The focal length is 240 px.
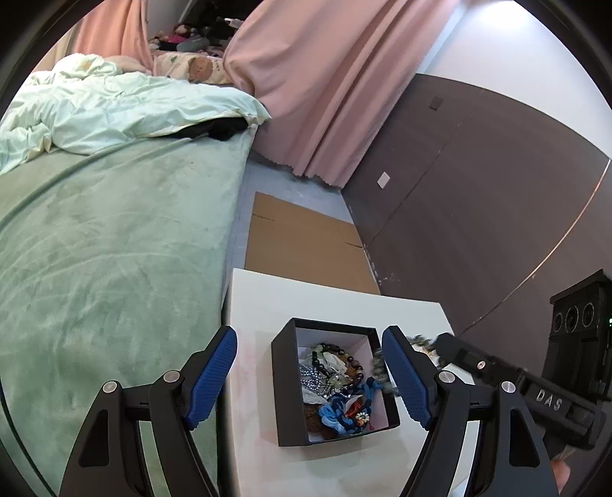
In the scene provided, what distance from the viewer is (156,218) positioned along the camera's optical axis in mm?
279

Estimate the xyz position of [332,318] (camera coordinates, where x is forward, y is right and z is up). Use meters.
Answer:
(0.310, 0.034, -0.071)

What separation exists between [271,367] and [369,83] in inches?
62.60

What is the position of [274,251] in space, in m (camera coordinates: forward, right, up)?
(1.016, -0.145, 0.061)

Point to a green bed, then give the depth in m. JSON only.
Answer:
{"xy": [107, 248], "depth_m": 0.209}

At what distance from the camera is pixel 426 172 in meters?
1.004

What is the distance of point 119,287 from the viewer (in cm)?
19.2

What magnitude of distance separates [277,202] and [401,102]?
1134 mm

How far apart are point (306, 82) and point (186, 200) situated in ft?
4.111

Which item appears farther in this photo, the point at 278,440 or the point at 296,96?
the point at 296,96

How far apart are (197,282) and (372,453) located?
0.282m

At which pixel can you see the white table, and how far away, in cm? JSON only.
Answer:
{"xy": [329, 298], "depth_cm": 33.3}

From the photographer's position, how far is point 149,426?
128mm

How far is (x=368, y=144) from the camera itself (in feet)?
4.808

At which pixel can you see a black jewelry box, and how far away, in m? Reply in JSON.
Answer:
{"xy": [290, 385], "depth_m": 0.178}

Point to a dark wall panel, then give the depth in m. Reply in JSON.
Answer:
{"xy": [478, 214], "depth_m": 0.711}

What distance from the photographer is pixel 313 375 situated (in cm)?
21.5

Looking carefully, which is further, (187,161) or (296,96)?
(296,96)

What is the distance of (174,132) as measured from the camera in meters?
0.441

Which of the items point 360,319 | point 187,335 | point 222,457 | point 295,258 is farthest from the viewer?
point 295,258

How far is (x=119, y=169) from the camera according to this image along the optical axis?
30.2 cm
